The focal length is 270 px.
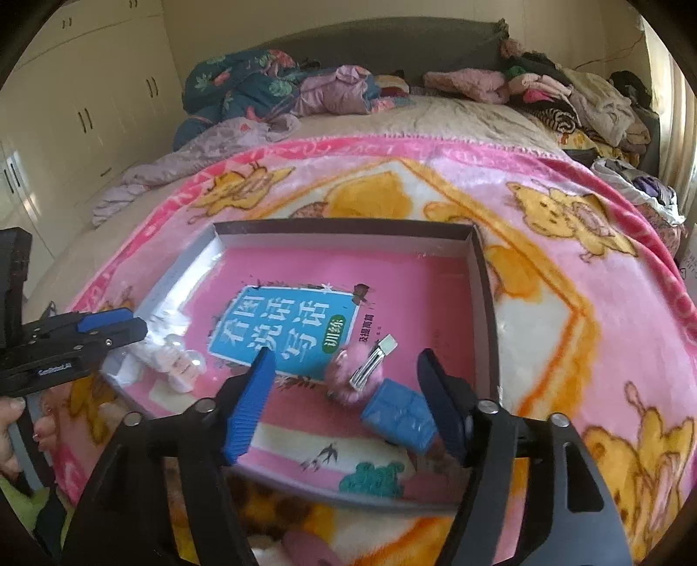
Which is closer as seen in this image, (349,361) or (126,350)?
(349,361)

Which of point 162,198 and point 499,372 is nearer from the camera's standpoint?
point 499,372

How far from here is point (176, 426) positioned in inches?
2.50

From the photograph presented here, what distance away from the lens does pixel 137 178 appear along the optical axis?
0.76m

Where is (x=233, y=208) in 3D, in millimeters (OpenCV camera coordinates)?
(-186, -127, 400)

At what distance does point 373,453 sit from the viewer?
139 mm

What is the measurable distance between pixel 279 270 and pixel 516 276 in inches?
9.36

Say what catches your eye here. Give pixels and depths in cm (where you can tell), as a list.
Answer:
- blanket (566, 270): 21.2 cm
- box (479, 279): 19.2 cm
- wardrobe (79, 100)

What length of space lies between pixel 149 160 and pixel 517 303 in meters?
2.78

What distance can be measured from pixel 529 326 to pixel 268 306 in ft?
0.73

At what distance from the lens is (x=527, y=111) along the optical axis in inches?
36.43

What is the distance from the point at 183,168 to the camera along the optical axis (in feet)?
2.46

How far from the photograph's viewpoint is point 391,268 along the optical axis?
0.25m

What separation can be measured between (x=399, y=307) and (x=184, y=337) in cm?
20.3

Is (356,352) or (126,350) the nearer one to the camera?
(356,352)

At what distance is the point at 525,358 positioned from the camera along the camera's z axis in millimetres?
161

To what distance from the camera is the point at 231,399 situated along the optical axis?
7.9 centimetres

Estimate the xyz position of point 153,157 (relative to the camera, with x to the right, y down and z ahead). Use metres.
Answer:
(-1.801, -1.208, 1.811)
